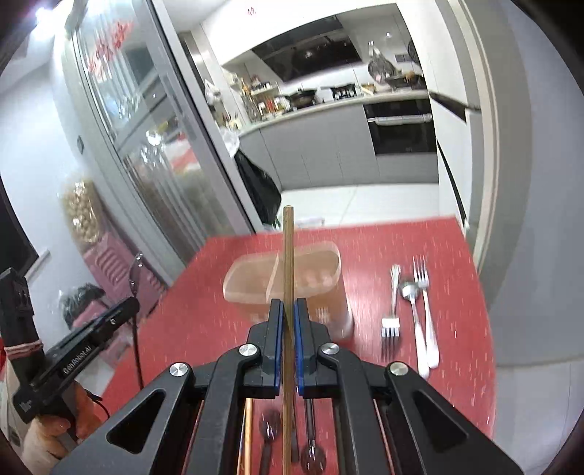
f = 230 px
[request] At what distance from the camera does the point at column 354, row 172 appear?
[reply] 185.3 cm from the camera.
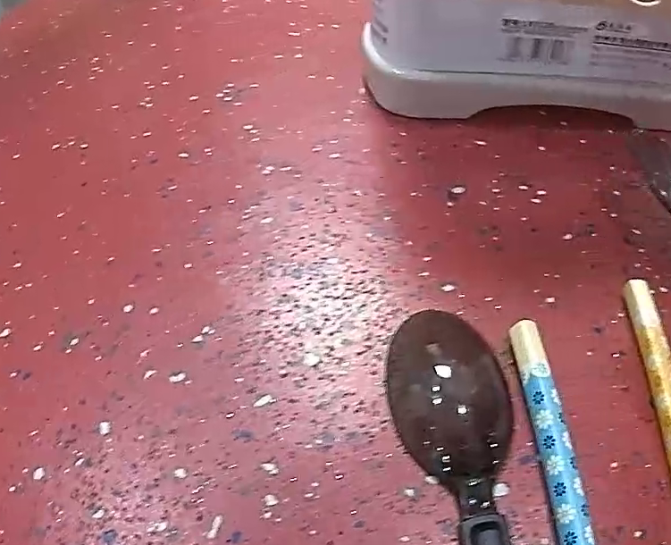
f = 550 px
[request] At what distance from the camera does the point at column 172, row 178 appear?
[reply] 21.0 cm from the camera.
